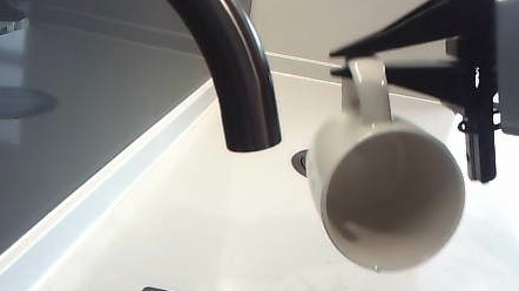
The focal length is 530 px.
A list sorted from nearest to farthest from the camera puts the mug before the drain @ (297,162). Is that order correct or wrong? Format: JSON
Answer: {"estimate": "correct"}
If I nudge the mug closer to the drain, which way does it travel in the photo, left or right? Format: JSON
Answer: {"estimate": "left"}
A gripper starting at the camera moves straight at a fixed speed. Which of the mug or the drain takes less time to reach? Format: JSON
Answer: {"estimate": "the mug"}
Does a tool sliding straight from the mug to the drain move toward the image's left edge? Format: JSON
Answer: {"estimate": "yes"}
